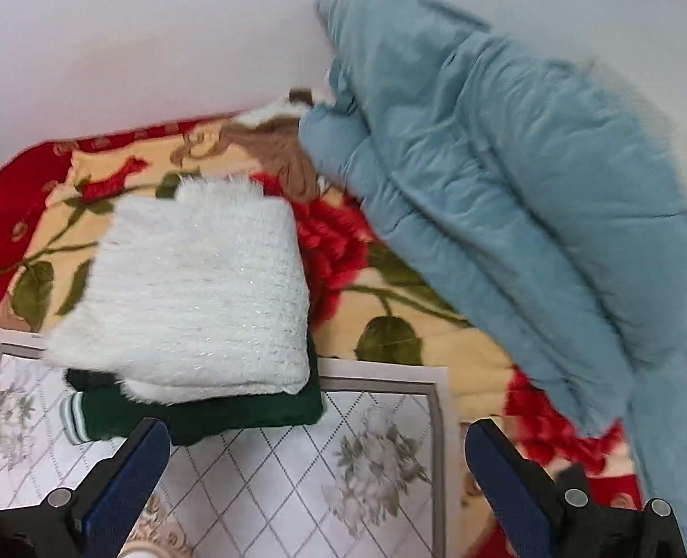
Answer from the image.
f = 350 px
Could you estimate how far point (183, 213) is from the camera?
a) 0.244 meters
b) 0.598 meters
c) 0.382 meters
c)
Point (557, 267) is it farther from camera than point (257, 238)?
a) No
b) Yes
b)
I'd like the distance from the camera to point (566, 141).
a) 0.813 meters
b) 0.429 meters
b)
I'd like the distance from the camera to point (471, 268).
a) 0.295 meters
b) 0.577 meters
b)
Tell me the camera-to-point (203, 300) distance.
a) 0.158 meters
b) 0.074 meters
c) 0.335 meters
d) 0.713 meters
c)
